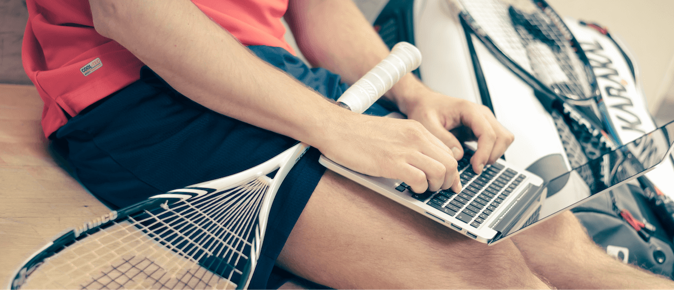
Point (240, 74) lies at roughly 0.54 metres from the camera.
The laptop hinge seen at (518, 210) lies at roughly 0.60 metres from the camera.
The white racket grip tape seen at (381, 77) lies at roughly 0.67 metres from the camera.
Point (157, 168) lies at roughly 0.58 metres from the camera.
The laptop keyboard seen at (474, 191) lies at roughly 0.61 metres from the camera.
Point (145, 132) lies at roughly 0.57 metres from the camera.
